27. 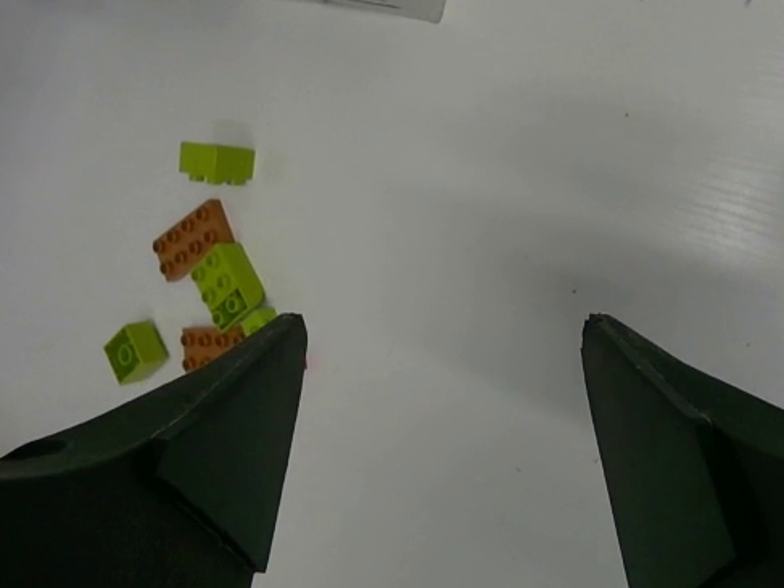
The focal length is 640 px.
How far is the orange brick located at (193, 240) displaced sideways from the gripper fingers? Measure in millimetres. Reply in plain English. The left/right gap between the gripper fingers and the orange brick located at (193, 240) measures 165mm to the left.
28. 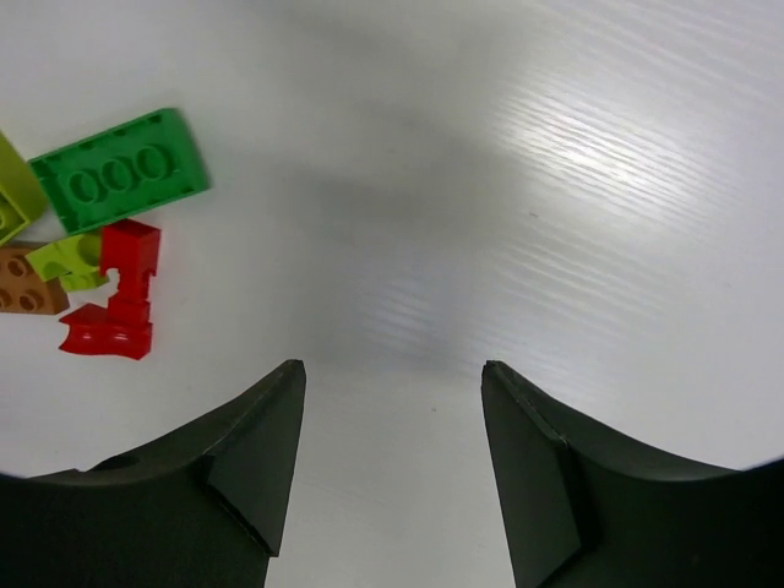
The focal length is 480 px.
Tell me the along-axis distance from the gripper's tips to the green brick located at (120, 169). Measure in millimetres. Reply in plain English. Moving straight along its axis, the tool tip reaches the level of the green brick located at (120, 169) after 80mm.
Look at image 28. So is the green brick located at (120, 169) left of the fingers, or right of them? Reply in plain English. Aligning the TCP with the green brick located at (120, 169) requires a shift to the left.
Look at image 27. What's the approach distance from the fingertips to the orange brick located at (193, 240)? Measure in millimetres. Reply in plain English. Depth-wise, along the approach, the orange brick located at (193, 240) lies in front of the fingers by 188mm.
